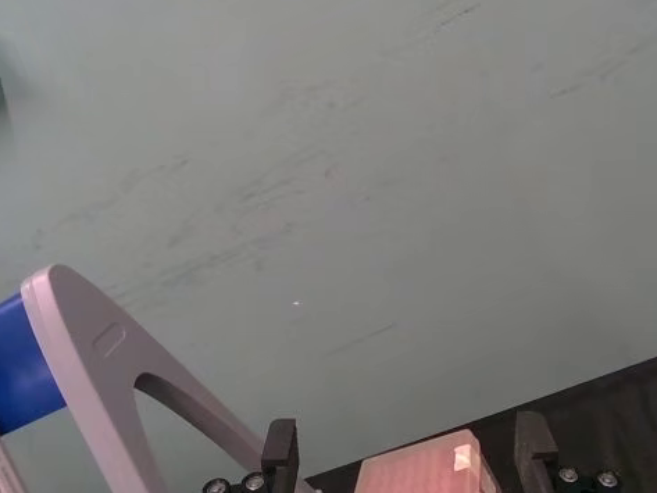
> Find the depth of pixel 314,79. Use centimetres. Just the number.
62.9
> For the log: distance between pixel 56,399 and pixel 315,181 (centimetres)? Just the number.
41.7
> Pick the farther one: pixel 56,399 or pixel 592,264.
pixel 592,264
> At what distance from the camera does pixel 343,290 appear (centimetres)? Just the number.
72.2
> Which is at a greater distance from the camera, pixel 449,464 or pixel 315,181?
pixel 315,181
